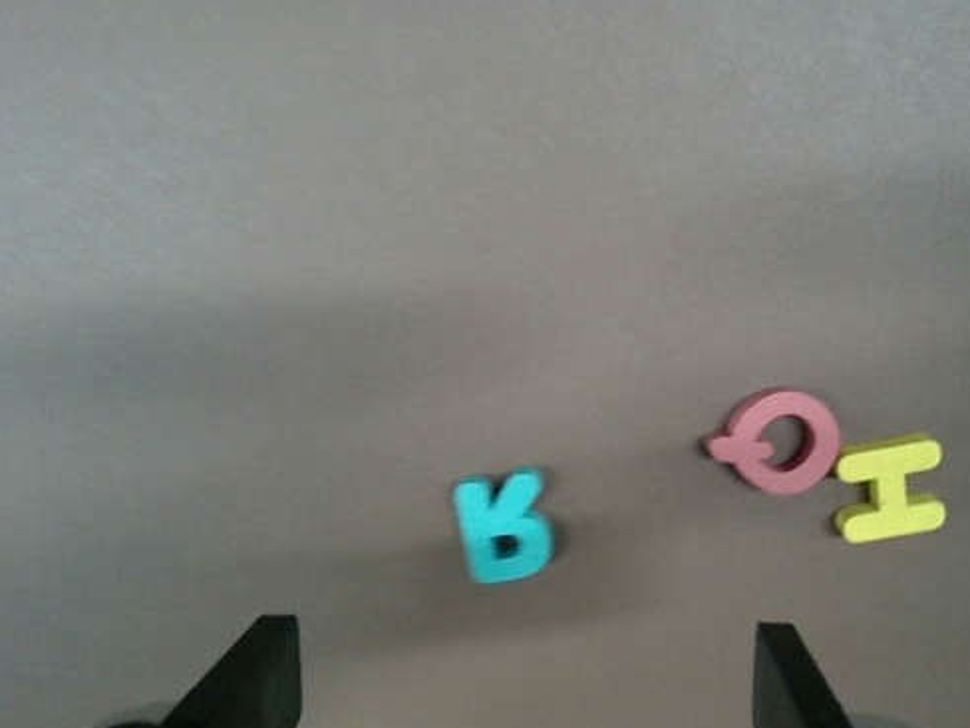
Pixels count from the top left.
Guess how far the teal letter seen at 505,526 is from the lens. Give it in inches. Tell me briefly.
It's about 9.3 inches away.
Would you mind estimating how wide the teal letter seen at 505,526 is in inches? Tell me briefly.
Around 1.1 inches, I'd say.
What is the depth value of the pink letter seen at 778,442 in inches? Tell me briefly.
It's roughly 9.4 inches from the lens.
